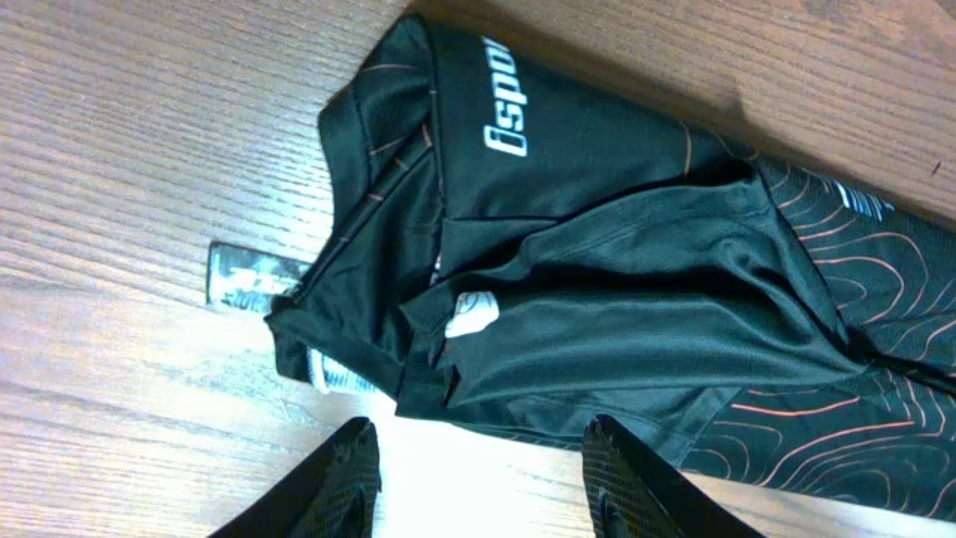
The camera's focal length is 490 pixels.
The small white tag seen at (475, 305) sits 3.7 inches from the gripper's fingertips.
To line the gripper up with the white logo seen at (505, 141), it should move 0.3 inches to the right and 1.5 inches up.
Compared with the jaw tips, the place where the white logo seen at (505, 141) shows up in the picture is higher.
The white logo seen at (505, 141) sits 6.4 inches from the camera.
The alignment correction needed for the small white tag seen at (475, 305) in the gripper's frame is 0.1 inches to the left and 0.9 inches down.
